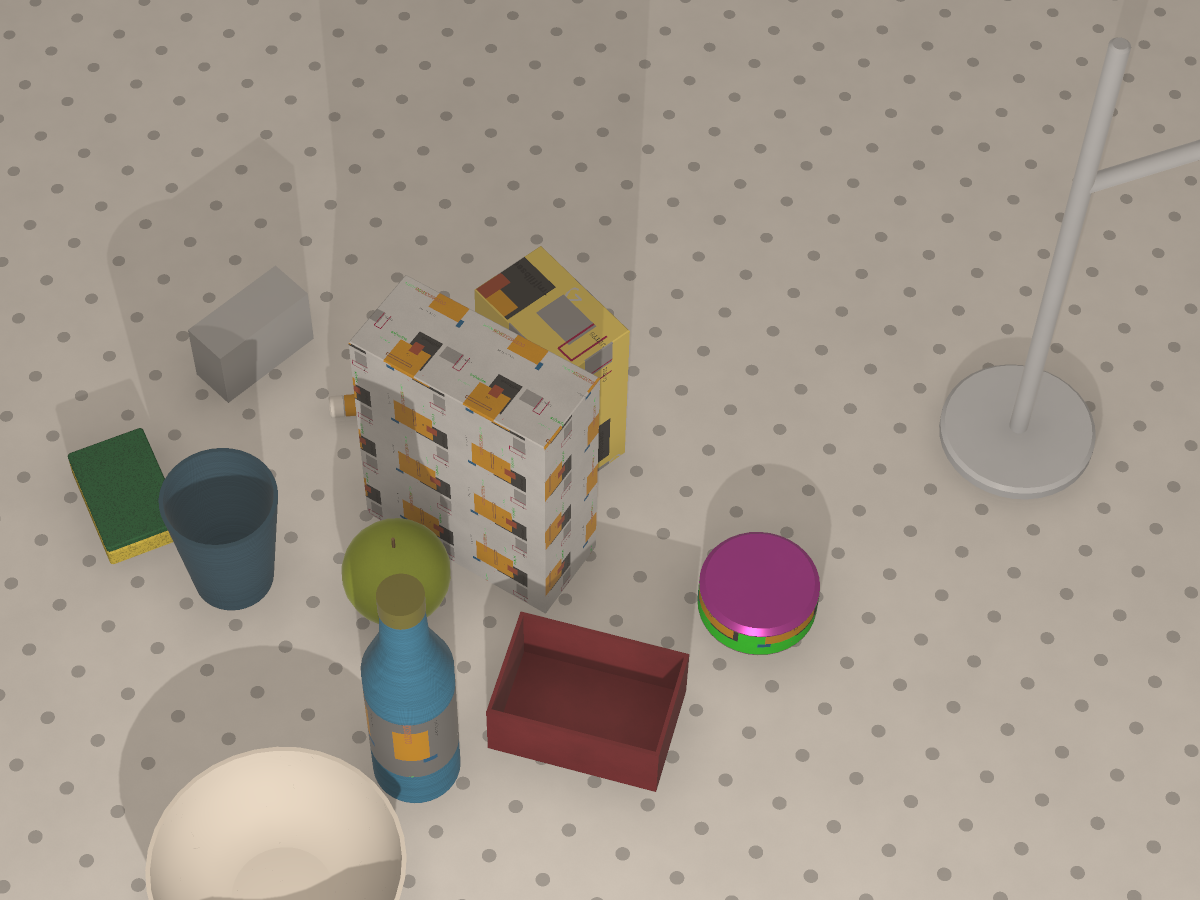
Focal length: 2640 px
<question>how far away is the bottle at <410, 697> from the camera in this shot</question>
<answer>about 5.5 feet</answer>
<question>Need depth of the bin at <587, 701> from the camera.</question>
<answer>about 6.0 feet</answer>
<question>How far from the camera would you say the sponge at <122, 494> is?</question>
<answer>about 6.2 feet</answer>
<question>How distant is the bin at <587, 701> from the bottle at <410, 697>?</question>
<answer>about 0.6 feet</answer>
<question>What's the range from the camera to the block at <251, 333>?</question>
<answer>about 6.3 feet</answer>
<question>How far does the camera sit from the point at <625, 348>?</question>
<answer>about 6.0 feet</answer>
